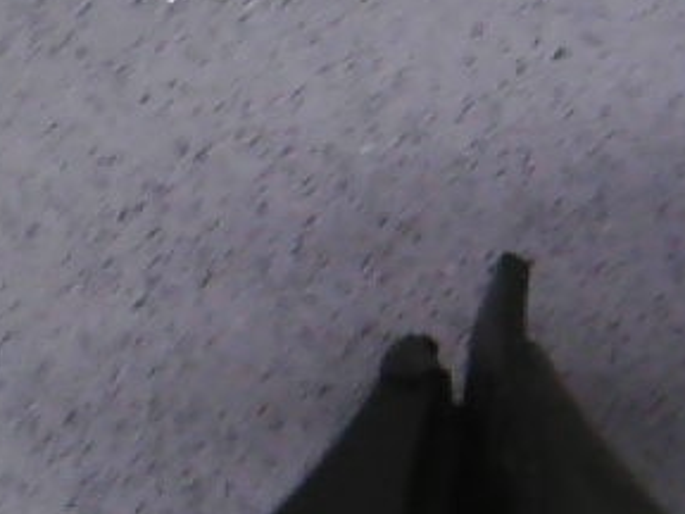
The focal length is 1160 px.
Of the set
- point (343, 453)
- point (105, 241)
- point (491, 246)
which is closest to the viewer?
point (343, 453)

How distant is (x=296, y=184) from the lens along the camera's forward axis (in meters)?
0.35

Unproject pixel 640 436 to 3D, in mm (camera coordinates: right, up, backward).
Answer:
(81, -49, -314)

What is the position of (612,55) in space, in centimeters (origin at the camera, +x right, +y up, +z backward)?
(8.0, 6.0, -33.9)

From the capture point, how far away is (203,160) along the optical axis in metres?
0.36

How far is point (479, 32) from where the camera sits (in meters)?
0.35

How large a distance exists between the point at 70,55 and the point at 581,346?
18.4 centimetres

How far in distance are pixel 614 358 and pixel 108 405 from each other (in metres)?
0.14

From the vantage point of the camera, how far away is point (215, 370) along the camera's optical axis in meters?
0.34

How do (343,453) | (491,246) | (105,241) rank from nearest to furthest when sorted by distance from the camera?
(343,453), (491,246), (105,241)

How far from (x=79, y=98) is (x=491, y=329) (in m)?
0.27

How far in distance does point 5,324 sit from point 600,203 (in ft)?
0.58

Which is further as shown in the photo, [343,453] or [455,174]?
[455,174]

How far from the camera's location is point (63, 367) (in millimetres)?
355

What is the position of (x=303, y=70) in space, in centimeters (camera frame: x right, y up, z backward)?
(-1.2, 5.7, -36.0)

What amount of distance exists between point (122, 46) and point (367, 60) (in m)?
0.08

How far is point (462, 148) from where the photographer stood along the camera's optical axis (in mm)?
343

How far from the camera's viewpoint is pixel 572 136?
336mm

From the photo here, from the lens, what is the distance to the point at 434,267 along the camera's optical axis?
0.34 metres

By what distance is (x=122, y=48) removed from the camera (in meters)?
0.37

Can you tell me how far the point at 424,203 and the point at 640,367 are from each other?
0.08 meters

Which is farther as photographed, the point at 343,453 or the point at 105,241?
the point at 105,241
